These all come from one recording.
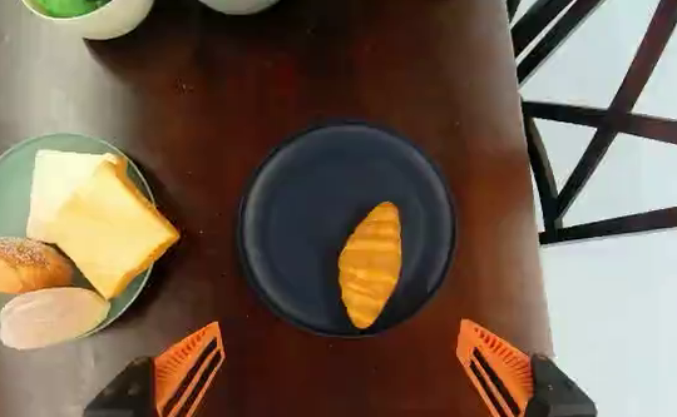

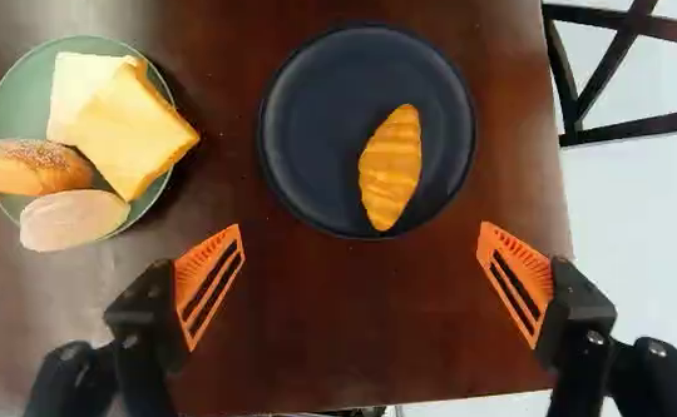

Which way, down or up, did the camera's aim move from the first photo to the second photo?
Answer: down
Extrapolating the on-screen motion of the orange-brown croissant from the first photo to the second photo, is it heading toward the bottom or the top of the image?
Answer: the top
